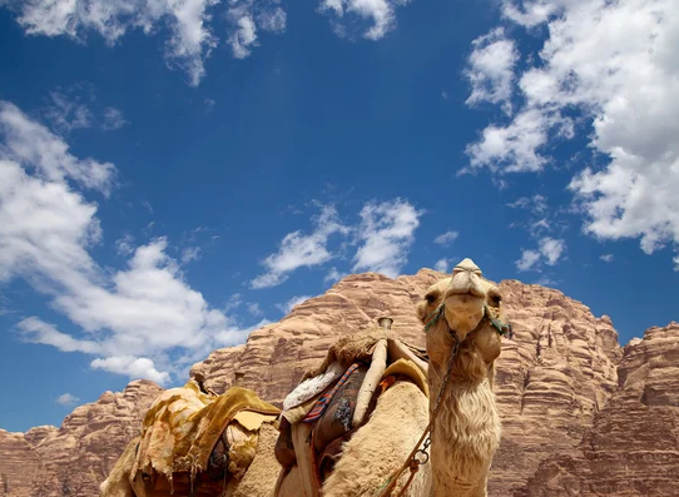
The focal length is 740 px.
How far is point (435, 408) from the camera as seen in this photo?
10.2 ft

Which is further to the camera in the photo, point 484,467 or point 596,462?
point 596,462

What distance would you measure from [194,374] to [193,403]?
0.88 metres

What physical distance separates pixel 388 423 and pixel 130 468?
3672mm

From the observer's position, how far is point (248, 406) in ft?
20.2

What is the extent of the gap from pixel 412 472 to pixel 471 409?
43 centimetres

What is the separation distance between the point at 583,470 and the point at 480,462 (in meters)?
81.4

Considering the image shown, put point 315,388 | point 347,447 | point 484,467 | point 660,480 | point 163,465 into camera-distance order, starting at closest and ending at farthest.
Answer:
point 484,467
point 347,447
point 315,388
point 163,465
point 660,480

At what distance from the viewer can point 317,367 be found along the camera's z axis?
488 cm

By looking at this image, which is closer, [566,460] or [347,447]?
[347,447]

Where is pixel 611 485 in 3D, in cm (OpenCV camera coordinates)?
(2741, 2385, 7460)

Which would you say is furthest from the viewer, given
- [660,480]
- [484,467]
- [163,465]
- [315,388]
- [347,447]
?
[660,480]

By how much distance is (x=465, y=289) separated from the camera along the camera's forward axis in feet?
10.1

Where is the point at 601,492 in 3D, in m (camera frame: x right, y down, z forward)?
(26.36, 24.56, 74.46)

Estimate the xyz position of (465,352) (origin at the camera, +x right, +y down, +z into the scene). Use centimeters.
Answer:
(54, 45, 319)

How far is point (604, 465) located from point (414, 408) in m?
80.6

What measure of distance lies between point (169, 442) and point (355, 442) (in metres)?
3.03

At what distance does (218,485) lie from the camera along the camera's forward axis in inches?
225

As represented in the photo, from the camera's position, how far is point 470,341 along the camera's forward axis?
322cm

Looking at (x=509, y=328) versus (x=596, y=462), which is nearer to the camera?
(x=509, y=328)

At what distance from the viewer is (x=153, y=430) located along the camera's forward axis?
6.32m

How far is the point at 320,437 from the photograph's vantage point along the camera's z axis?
12.9ft

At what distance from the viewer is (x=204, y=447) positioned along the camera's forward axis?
18.8 feet
